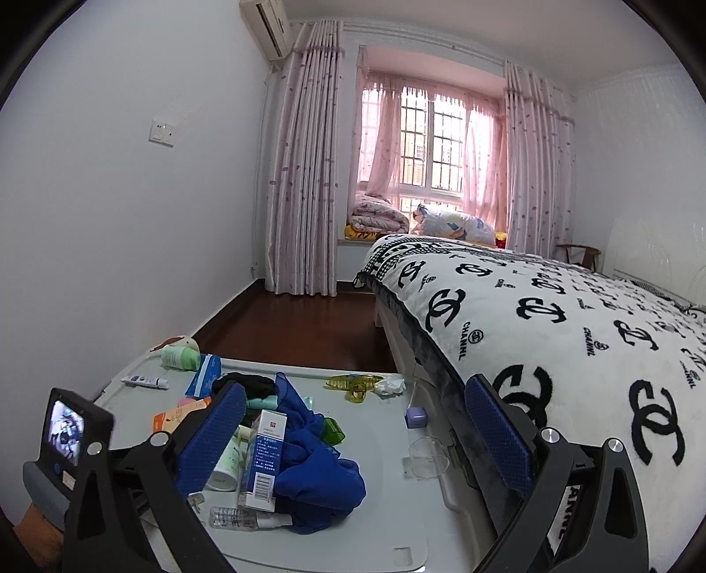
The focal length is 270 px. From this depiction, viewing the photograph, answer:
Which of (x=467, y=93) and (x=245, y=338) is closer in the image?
(x=245, y=338)

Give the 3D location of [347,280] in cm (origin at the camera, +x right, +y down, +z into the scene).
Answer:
(-6.9, -20.9, 226.0)

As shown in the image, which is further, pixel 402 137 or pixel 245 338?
pixel 402 137

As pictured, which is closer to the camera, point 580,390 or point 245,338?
point 580,390

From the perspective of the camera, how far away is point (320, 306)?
1.998m

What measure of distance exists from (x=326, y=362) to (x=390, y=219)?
138.8 cm

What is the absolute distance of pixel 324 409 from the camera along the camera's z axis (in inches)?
16.76

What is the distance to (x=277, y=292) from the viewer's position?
2.114 meters

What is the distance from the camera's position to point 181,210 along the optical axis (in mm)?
963

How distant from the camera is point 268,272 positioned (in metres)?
2.081

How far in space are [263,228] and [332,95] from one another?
1.216 metres

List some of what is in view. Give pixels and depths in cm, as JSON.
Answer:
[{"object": "bed", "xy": [573, 318], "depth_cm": 32.2}]

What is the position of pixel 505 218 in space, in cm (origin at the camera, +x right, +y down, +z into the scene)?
(164.0, -96.5, 255.0)

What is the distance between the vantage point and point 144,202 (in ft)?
2.288

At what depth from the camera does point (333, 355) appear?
4.529ft

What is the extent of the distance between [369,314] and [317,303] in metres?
0.425

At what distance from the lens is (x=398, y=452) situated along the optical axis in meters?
0.342

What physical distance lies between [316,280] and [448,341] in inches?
70.44
